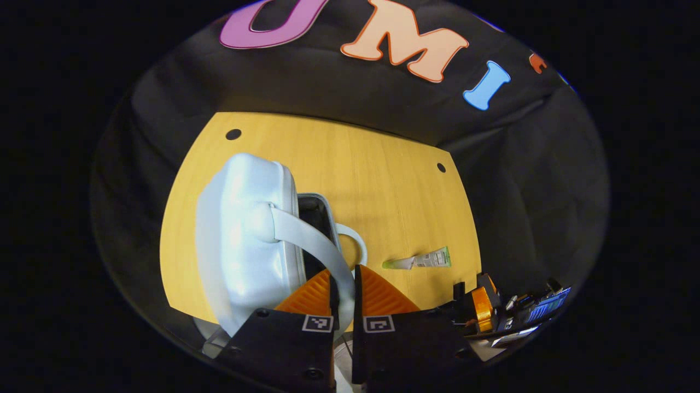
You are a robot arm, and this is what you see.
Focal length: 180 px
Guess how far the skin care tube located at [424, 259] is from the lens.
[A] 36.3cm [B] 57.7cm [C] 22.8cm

[A] 36.3cm

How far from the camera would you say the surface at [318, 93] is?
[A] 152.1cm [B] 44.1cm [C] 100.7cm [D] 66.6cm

[B] 44.1cm

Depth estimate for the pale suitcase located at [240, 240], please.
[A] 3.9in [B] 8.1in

[A] 3.9in

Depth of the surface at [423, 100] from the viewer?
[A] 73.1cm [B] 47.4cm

[B] 47.4cm

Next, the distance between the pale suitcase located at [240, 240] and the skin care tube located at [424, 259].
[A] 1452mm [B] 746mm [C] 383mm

[C] 383mm

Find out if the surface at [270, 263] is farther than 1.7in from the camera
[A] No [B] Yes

[B] Yes

